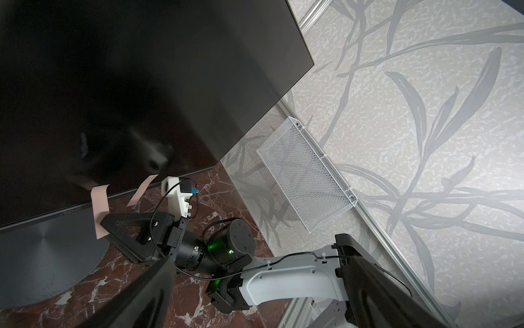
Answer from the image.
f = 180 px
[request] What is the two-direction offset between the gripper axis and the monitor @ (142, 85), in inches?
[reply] Go 4.2in to the left and 2.8in up.
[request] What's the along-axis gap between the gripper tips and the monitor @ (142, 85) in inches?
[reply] Still 4.6in.
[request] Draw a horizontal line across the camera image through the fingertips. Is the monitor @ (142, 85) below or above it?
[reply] In the camera image, the monitor @ (142, 85) is above the fingertips.
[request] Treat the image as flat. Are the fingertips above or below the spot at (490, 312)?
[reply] The fingertips appear above the spot at (490, 312) in the image.
